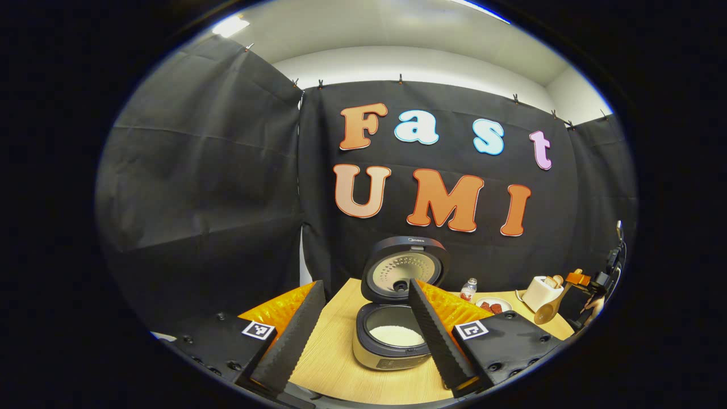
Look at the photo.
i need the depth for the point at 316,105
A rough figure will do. I'd say 100 cm.
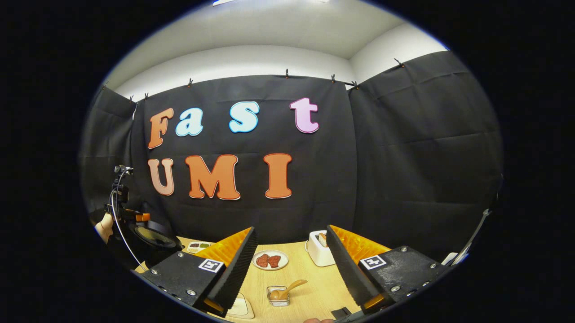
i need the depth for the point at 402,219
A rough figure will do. I'd say 56 cm.
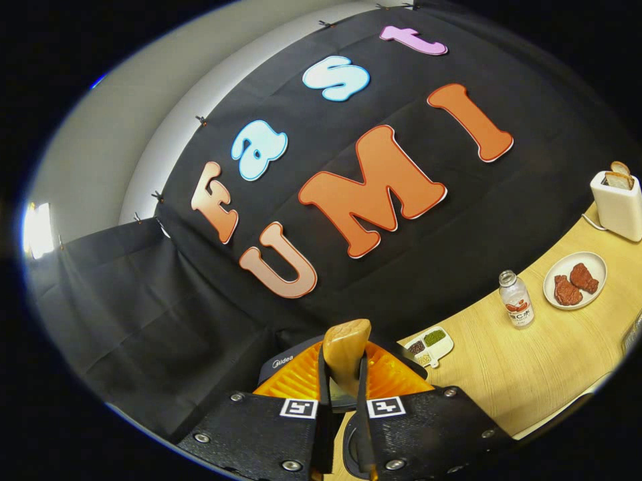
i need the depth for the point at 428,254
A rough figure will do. I'd say 58 cm.
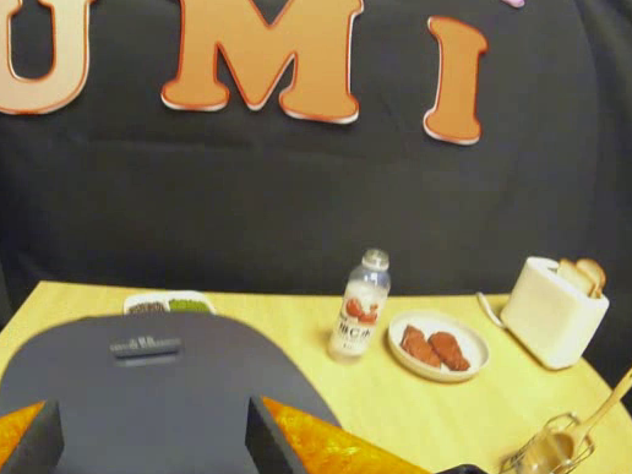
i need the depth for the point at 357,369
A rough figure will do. I'd say 57 cm.
